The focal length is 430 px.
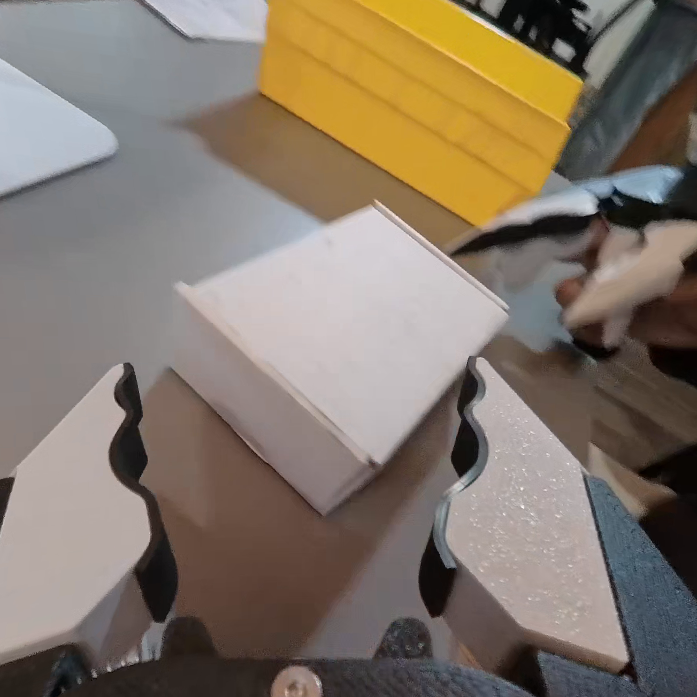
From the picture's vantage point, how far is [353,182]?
16.22 inches

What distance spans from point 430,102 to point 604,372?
5.839 feet

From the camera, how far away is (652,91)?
2189mm

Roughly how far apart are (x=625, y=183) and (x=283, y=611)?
324 millimetres

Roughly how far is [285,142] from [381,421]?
1.082ft

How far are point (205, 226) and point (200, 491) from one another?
18.5 cm

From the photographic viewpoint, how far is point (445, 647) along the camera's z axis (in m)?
0.17

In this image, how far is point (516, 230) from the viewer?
0.30 metres

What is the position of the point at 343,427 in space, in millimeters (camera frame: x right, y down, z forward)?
(-3, 31, 160)

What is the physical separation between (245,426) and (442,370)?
94 mm

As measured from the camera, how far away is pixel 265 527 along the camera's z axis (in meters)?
0.17

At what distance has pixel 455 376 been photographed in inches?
8.13

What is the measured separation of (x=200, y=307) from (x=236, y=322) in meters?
0.02

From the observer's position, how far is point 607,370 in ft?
6.20

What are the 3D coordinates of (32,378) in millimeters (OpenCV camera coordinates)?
(-139, 14, 175)

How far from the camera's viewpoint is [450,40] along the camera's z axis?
21.28 inches

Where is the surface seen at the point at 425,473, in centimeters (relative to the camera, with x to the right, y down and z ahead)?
(4.0, 6.8, 22.9)

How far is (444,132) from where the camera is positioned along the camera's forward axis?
16.11 inches
